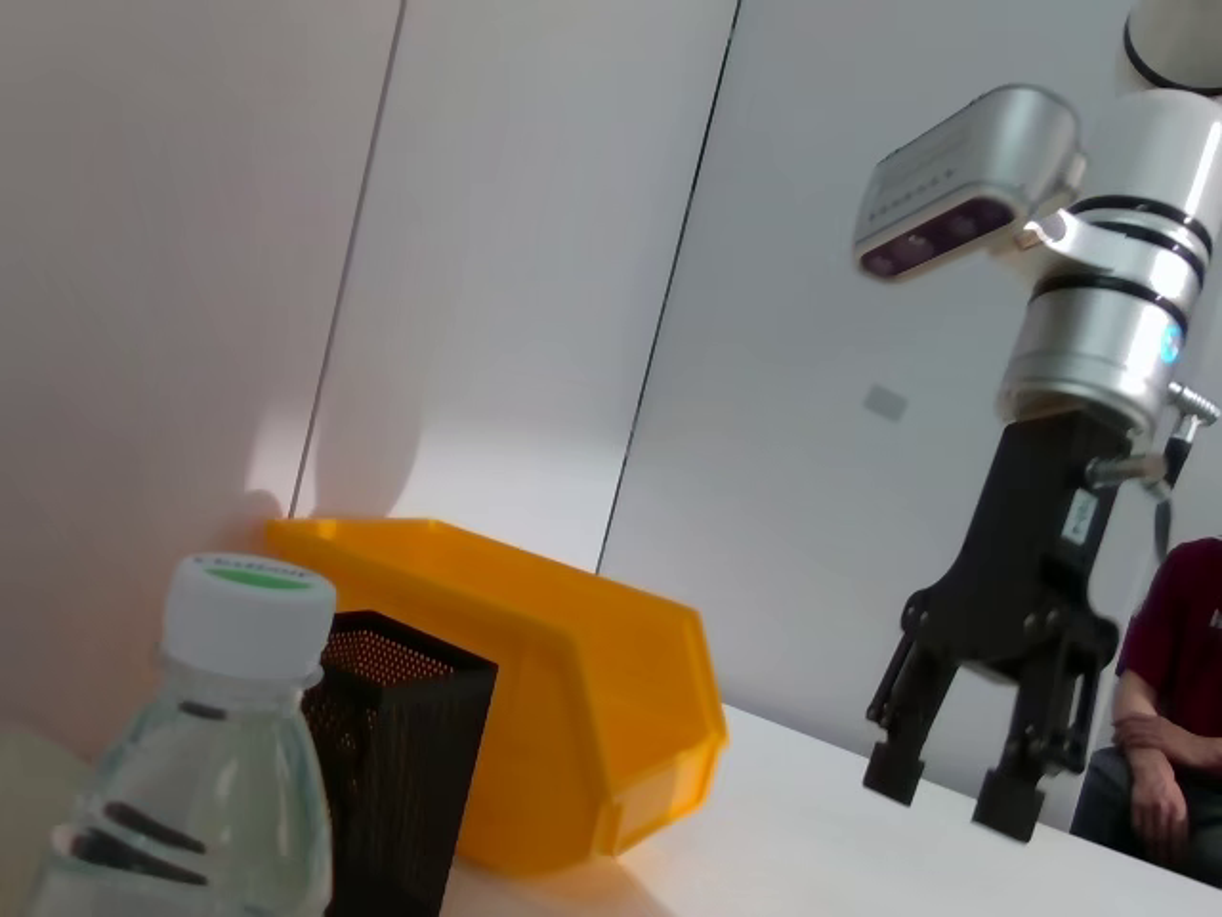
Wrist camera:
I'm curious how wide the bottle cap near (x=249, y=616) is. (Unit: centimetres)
Probably around 3.1 centimetres.
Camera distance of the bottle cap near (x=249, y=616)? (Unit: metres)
Maybe 0.220 metres.
